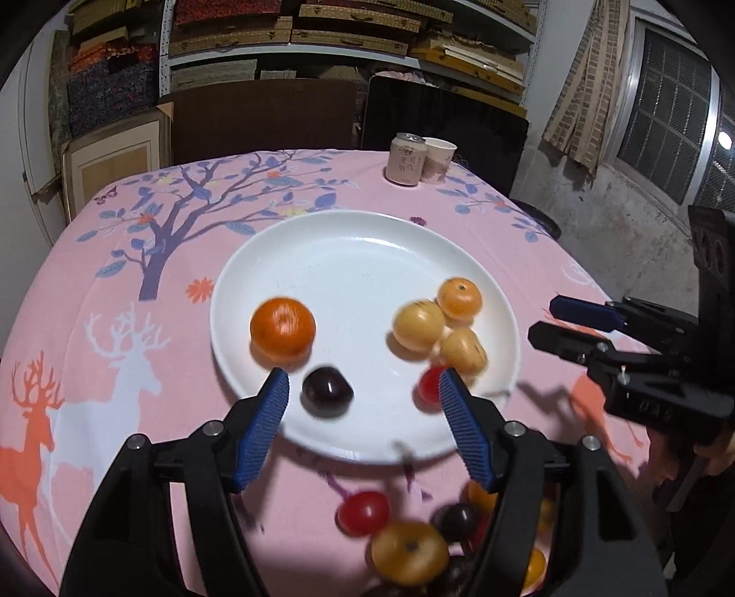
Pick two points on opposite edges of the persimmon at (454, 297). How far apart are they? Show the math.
Actual span ≈ 4.3 cm
Opposite edges: (439, 287), (478, 313)
Apparent span = √((478 - 439)² + (313 - 287)²) = 47 px
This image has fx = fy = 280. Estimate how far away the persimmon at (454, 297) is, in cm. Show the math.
Distance from the camera = focal length · actual span / apparent span = 280 · 4.3 / 47 = 25.6 cm
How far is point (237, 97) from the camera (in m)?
0.878
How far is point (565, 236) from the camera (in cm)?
128.0
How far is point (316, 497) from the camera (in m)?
0.144
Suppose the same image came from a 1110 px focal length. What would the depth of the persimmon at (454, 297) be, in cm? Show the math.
Distance from the camera = focal length · actual span / apparent span = 1110 · 4.3 / 47 = 101.6 cm
